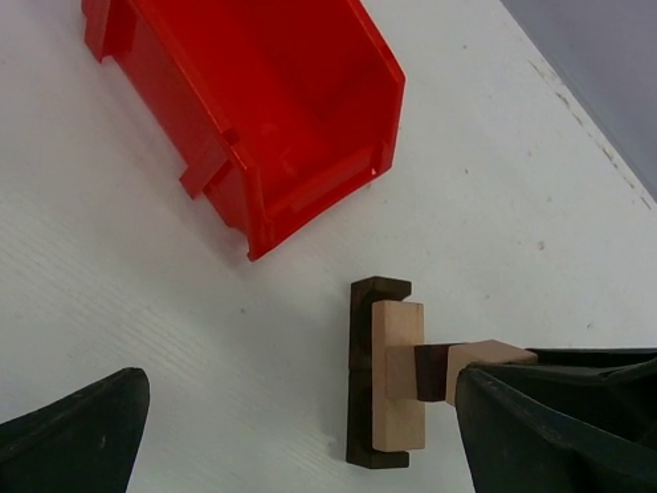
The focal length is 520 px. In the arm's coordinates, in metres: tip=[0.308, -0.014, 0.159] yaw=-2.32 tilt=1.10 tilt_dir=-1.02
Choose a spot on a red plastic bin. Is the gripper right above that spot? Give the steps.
Red plastic bin: at (274, 93)
Spot straight below the gripper: (175, 412)
Error right in the image ≈ 0.051 m
Error up in the image ≈ 0.209 m
Image right, in the arm's axes = (cos(yaw), sin(yaw)) = (cos(-2.32), sin(-2.32)) = (-0.681, -0.732)
Image up, in the arm's axes = (-sin(yaw), cos(yaw)) = (0.732, -0.681)
Move = error right × image right + error up × image up = 0.051 × (-0.681, -0.732) + 0.209 × (0.732, -0.681) = (0.118, -0.180) m
New position = tip + move = (0.308, -0.014) + (0.118, -0.180) = (0.426, -0.194) m
Distance to move = √(0.118² + (-0.180)²) = 0.215 m
Lined up (within 0.02 m)? 0.215 ≥ 0.02, so no
